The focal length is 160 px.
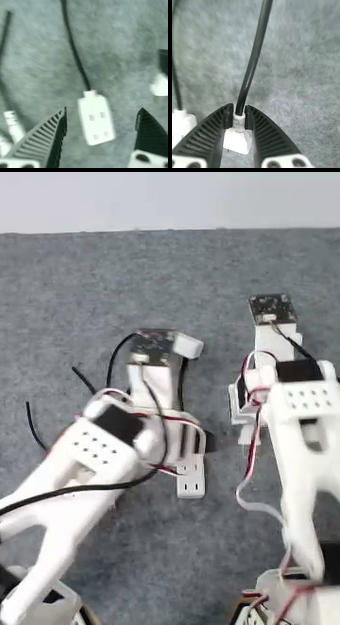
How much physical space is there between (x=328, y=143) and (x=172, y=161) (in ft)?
0.600

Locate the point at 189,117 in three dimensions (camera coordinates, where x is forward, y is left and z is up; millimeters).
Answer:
(175, 75, -38)

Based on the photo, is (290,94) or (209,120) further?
(290,94)

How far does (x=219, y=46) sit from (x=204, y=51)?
0.057ft

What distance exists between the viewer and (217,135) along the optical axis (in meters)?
0.095

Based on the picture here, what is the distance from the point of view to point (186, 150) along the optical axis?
0.261ft

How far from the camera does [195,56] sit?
17.8 centimetres

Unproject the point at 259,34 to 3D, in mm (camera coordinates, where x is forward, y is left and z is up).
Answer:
(107, -2, 34)

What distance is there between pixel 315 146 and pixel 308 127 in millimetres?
25

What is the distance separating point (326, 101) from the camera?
190 mm

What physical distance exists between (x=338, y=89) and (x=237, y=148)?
0.130 meters

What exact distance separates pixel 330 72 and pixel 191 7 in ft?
0.549

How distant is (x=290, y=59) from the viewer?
0.181 meters

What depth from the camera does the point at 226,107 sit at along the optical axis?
0.125 metres

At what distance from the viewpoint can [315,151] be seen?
200mm

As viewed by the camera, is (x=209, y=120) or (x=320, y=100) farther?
(x=320, y=100)

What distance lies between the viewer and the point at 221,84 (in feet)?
0.599

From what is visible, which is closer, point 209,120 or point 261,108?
point 209,120

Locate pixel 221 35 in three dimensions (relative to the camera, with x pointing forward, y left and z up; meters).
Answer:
(0.173, 0.038, 0.054)

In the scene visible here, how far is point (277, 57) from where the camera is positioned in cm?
18.0

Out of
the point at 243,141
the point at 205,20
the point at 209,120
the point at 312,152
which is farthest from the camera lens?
the point at 312,152

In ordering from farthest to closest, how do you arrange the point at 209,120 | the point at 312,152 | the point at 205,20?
1. the point at 312,152
2. the point at 205,20
3. the point at 209,120

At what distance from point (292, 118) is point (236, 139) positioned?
3.13 inches
